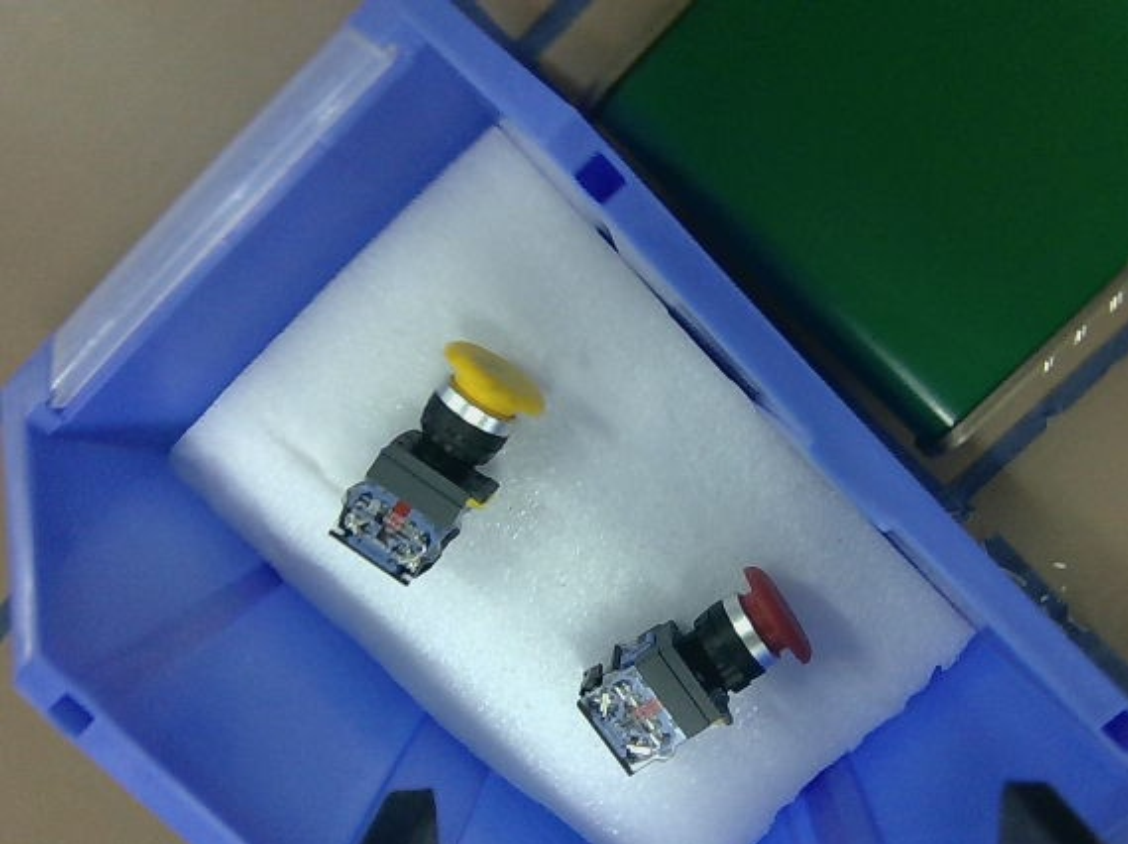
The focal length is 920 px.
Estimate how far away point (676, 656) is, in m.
0.298
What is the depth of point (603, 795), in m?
0.324
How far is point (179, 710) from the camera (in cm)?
25.4
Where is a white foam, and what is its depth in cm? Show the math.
Location: (649, 486)
Opposite edges: (328, 289), (800, 786)
Span in the image = sqrt((800 - 328)^2 + (786 - 289)^2) = 685 px
Real span ≈ 23.3 cm
Depth = focal length * real span / span in the image = 920 * 23.3 / 685 = 31.3 cm
